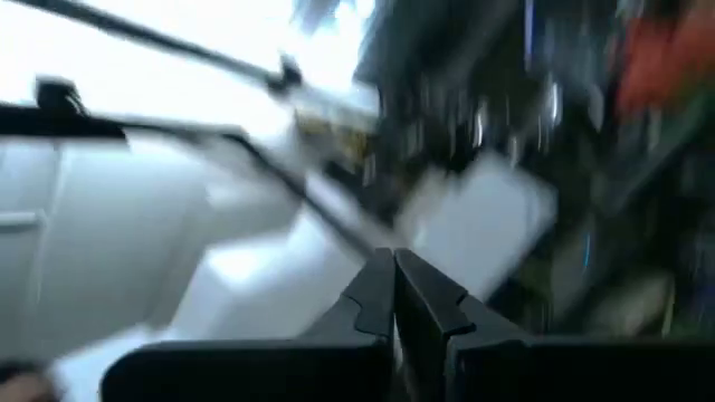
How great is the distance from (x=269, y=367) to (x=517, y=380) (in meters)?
0.026

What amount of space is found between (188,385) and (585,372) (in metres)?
0.039

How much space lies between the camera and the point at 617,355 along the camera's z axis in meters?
0.035

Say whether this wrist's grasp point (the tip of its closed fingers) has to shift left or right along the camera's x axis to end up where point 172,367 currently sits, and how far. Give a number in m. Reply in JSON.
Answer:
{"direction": "left", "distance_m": 0.029}

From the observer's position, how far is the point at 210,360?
0.112 feet

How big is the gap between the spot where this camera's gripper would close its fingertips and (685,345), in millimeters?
76

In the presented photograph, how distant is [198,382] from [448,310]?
4.5 cm

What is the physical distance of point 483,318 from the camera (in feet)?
0.212

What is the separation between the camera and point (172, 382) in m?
0.035

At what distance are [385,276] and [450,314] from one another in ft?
0.066

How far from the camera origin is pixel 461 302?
71mm

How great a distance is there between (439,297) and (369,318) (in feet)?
0.054

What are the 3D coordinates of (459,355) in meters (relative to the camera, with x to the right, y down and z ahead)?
(0.014, 0.023, 0.054)

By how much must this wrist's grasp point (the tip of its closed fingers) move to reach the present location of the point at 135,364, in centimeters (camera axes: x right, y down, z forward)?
(-3.2, -0.3, -7.5)

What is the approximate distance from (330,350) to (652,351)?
32 millimetres

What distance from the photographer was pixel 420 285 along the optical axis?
0.078 meters

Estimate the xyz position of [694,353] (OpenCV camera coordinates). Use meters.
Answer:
(0.032, 0.015, 0.035)

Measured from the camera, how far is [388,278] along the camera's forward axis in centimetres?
8.1

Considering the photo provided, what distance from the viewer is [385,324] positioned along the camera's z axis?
62mm

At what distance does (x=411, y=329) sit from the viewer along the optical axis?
81mm

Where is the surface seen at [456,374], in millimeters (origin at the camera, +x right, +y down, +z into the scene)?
(14, 26, 55)
